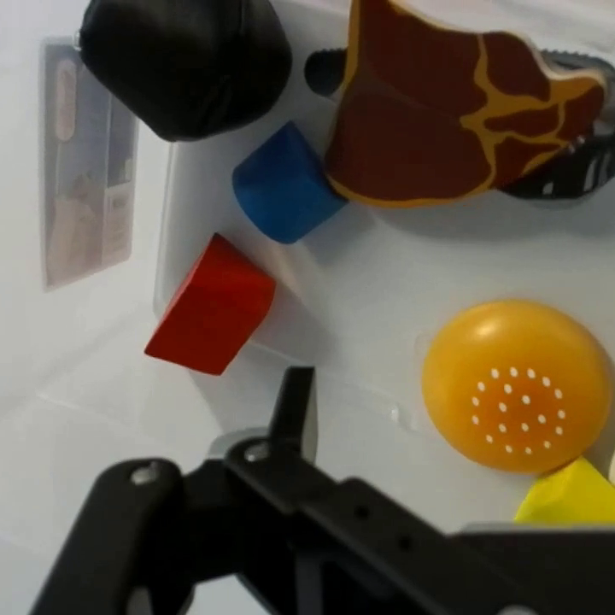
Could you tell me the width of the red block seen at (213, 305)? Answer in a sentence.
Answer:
The estimated width of the red block seen at (213, 305) is 3.4 cm.
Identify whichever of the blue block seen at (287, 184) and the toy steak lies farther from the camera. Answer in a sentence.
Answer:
In terms of distance to the camera, between the blue block seen at (287, 184) and the toy steak the larger belongs to the blue block.
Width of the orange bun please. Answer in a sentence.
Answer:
The orange bun has a width of 7.1 cm.
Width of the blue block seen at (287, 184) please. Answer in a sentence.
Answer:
The blue block seen at (287, 184) is approximately 3.3 cm in width.
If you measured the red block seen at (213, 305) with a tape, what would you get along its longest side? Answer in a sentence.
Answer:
Measured end to end, the red block seen at (213, 305) is approximately 4.9 cm.
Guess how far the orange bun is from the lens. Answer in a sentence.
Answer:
From the viewpoint of this photo, the orange bun is 22.6 cm away.
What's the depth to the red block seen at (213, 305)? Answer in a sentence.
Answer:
Looking through the camera, the red block seen at (213, 305) is about 23.1 cm away.
